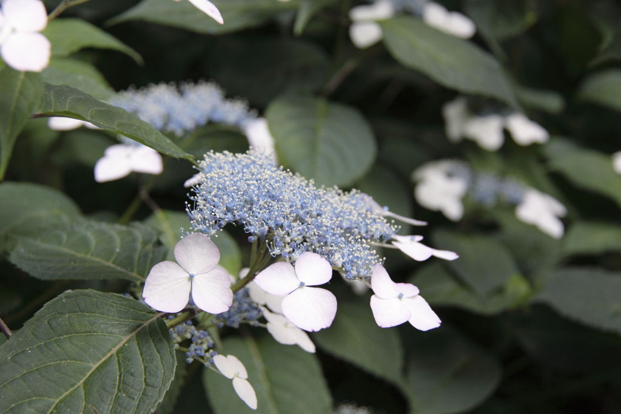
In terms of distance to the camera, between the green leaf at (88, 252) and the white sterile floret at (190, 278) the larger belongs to the green leaf.
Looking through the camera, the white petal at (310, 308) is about 12.9 inches away.
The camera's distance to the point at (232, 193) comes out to 13.5 inches.
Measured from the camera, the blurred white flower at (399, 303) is 13.3 inches away.
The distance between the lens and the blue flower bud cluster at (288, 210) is 13.5 inches.
